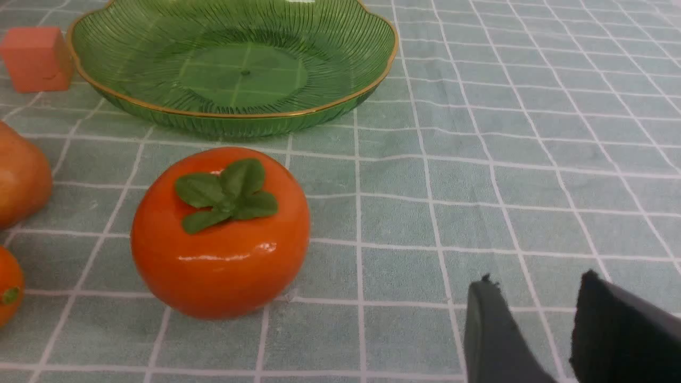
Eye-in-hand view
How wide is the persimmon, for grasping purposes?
Approximately 8.1 cm
